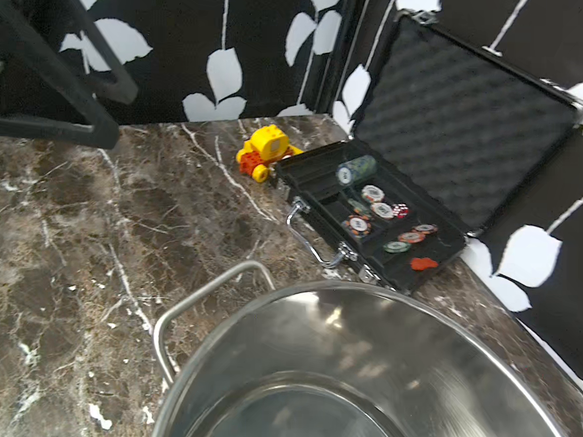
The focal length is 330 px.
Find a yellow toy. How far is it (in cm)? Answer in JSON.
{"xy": [269, 146], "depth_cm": 55.7}
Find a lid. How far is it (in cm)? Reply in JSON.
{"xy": [467, 121], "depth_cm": 50.3}
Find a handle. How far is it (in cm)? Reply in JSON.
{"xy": [299, 206], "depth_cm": 52.1}
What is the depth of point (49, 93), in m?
0.199
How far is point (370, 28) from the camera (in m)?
0.665
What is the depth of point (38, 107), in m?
0.201
